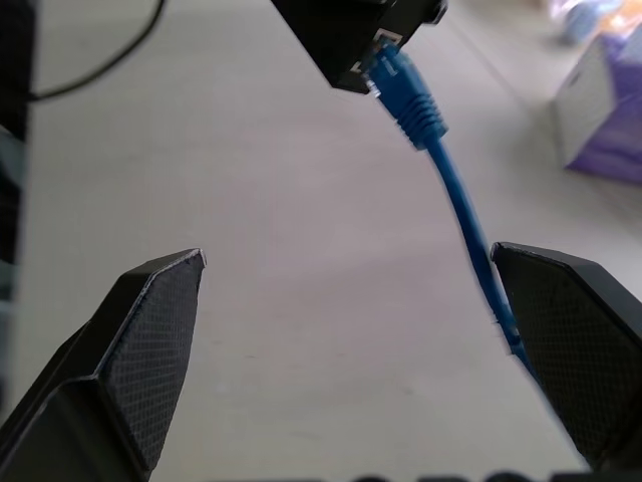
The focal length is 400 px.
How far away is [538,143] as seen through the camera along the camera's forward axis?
341 mm

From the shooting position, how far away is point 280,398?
0.19 metres

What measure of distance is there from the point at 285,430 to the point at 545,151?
309mm

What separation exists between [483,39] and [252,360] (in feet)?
1.42

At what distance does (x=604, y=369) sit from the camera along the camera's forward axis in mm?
64

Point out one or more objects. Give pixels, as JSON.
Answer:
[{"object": "blue Ethernet cable", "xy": [451, 190]}]

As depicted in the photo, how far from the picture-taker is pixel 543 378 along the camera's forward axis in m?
0.08

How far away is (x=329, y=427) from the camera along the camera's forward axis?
0.18m

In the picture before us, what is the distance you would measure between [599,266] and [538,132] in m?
0.33

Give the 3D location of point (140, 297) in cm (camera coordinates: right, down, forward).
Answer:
(-3.1, 1.0, 6.9)

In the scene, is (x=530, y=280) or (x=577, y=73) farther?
(x=577, y=73)

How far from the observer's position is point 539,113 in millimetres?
366

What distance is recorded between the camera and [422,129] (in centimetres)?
11.5

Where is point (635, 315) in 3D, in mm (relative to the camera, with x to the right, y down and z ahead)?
(51, 12, 62)

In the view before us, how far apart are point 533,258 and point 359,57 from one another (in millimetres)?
84

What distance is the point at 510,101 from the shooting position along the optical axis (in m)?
0.37

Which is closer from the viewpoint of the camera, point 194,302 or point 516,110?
point 194,302

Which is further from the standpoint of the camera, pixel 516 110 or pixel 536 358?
pixel 516 110
